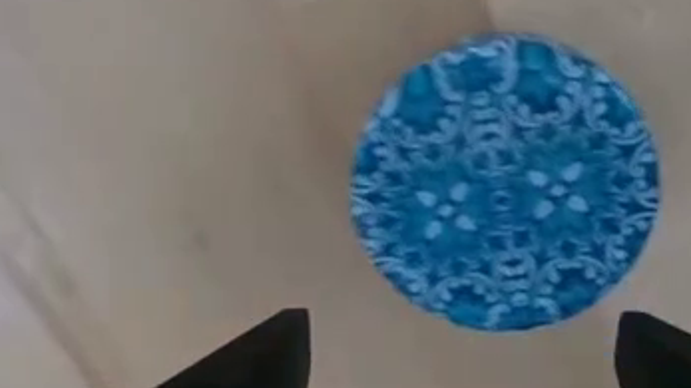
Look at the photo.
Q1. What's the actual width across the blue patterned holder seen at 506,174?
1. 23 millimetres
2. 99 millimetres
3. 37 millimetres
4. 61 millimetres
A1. 4

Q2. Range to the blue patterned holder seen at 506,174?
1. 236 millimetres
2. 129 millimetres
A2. 2

